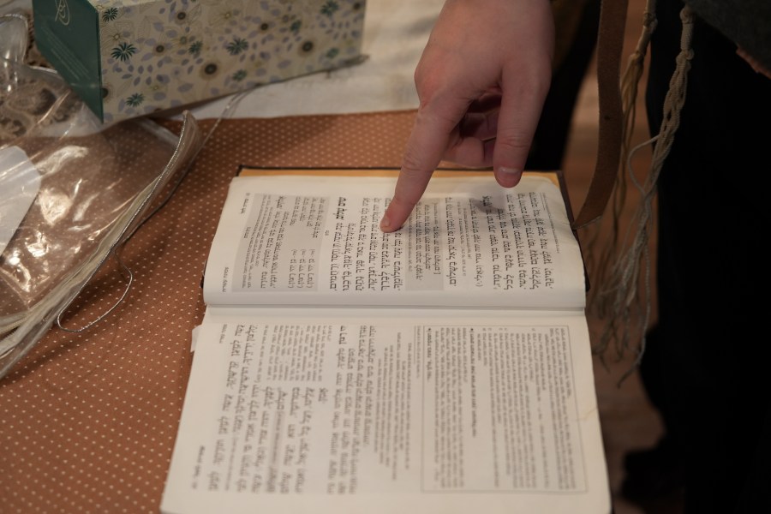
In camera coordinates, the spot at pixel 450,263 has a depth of sixty-six centimetres.
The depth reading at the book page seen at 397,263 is sixty-six centimetres.
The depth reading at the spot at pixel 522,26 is sixty-five centimetres.
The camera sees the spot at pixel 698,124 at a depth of sixty-nine centimetres.
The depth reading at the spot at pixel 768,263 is sixty-nine centimetres.
